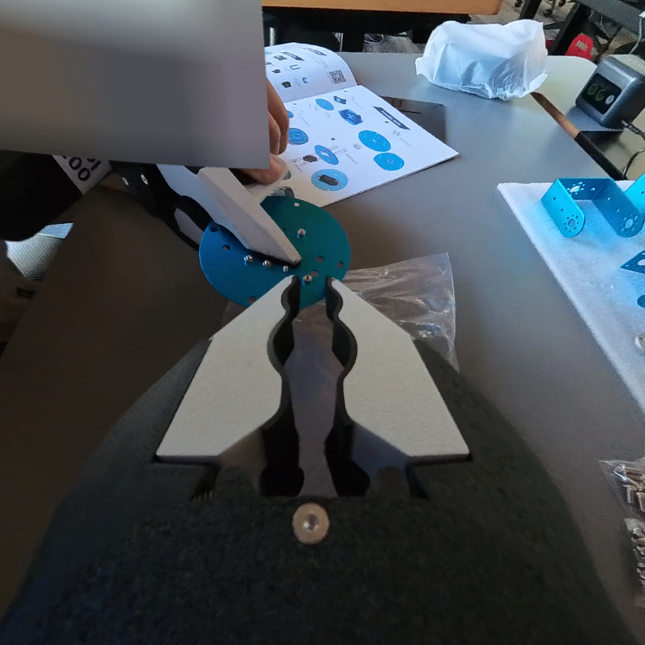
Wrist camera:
I need to know which is nearer the camera, the round blue metal plate at (229, 270) or the surface at (468, 138). round blue metal plate at (229, 270)
Please compare the surface at (82, 347) and the grey desk at (484, 264) and say which is nearer to the camera. surface at (82, 347)
Which is closest to the camera between the surface at (588, 339) and the surface at (82, 374)? surface at (82, 374)
Between the round blue metal plate at (229, 270) and the grey desk at (484, 264), how far is it (cm)? 23.2
